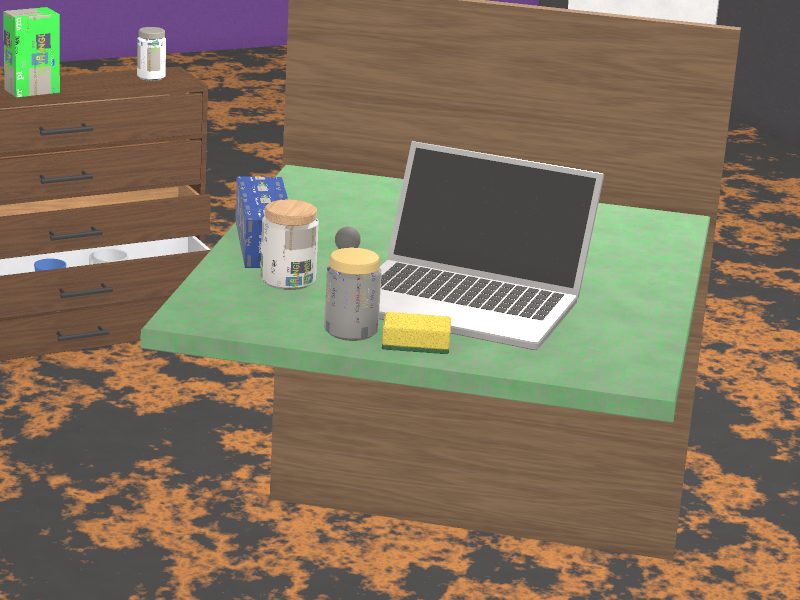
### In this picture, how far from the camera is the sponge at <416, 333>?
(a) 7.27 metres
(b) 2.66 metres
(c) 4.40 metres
b

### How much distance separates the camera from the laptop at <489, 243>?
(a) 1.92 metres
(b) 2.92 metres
b

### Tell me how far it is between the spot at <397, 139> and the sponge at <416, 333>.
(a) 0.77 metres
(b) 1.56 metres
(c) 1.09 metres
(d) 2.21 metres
a

